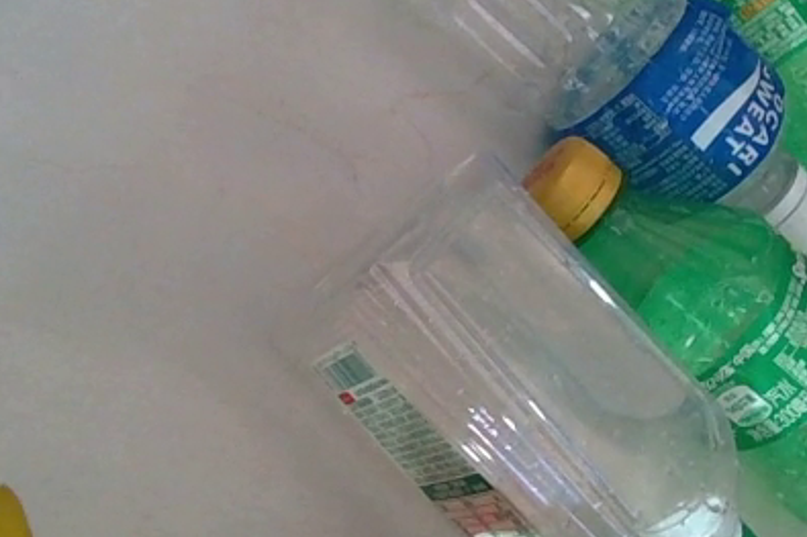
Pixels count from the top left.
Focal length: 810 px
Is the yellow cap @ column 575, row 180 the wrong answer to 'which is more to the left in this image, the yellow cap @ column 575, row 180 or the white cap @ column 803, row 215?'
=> no
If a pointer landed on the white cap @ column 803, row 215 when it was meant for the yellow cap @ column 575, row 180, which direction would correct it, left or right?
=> left
